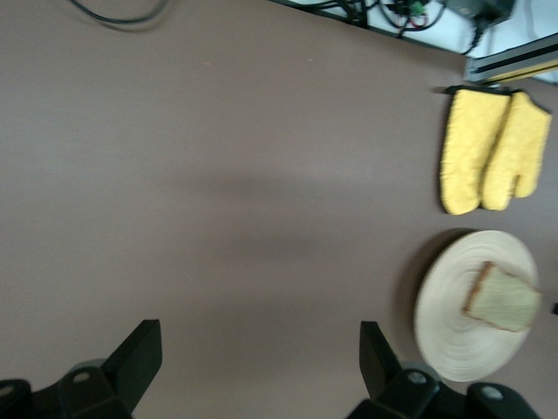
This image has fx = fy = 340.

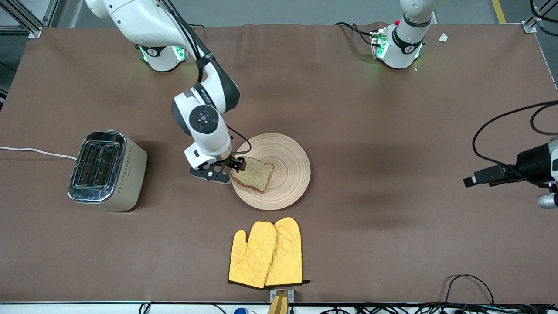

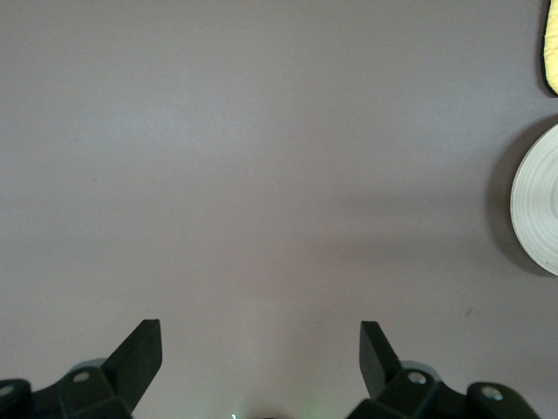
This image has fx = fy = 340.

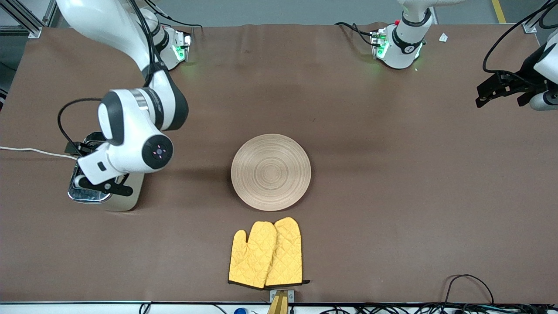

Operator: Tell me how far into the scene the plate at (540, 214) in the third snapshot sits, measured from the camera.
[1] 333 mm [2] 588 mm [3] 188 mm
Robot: [2]
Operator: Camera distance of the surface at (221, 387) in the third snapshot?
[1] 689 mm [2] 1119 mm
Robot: [1]
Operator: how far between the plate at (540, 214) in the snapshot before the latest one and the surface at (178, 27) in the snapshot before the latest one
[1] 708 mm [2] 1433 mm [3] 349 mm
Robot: [1]
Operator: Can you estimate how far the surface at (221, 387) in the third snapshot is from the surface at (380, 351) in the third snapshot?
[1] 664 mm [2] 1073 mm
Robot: [1]
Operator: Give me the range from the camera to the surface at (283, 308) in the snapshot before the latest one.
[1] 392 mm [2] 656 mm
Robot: [2]
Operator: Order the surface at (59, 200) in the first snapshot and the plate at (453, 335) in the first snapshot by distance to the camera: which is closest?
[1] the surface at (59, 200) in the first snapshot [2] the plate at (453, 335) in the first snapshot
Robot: [1]
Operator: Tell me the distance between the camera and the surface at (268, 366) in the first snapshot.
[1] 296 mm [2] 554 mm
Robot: [2]
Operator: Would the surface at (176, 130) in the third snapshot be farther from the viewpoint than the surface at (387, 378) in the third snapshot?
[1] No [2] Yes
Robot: [2]
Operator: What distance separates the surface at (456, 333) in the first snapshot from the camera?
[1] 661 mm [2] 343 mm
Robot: [1]
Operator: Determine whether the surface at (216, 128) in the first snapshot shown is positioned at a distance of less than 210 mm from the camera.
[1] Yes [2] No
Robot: [2]
